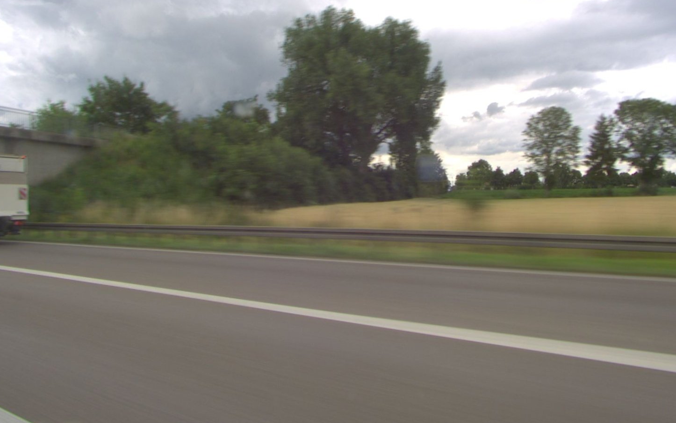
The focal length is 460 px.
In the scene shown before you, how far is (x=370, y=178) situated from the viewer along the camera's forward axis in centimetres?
6667

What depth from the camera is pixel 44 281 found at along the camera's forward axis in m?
9.20

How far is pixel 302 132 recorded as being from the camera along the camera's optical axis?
202 feet

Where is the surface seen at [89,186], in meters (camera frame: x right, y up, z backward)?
(-16.30, 1.55, -30.75)

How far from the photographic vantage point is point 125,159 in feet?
116

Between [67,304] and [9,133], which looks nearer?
[67,304]

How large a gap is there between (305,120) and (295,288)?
53.7 meters

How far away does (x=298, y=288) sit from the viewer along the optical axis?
8.13 metres

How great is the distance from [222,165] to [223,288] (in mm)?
29738

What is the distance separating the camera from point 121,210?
2435cm

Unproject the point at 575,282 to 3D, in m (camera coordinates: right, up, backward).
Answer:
(4.44, -1.27, -8.43)

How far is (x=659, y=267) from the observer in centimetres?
952

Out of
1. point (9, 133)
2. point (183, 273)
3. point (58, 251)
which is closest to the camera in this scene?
point (183, 273)

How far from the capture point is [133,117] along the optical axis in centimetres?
5616

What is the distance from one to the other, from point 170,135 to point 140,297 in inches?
1363

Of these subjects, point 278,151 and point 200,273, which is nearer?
point 200,273

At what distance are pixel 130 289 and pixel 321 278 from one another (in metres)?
3.47

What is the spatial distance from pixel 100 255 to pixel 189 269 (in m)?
4.75

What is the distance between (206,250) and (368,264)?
6.21 metres

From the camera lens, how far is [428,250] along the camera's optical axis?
1445 cm

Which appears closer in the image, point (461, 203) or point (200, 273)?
point (200, 273)

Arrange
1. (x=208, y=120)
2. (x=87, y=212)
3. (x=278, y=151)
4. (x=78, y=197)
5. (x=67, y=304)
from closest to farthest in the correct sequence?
1. (x=67, y=304)
2. (x=87, y=212)
3. (x=78, y=197)
4. (x=278, y=151)
5. (x=208, y=120)

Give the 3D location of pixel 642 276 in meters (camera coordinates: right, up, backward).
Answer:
(6.12, -1.25, -9.02)
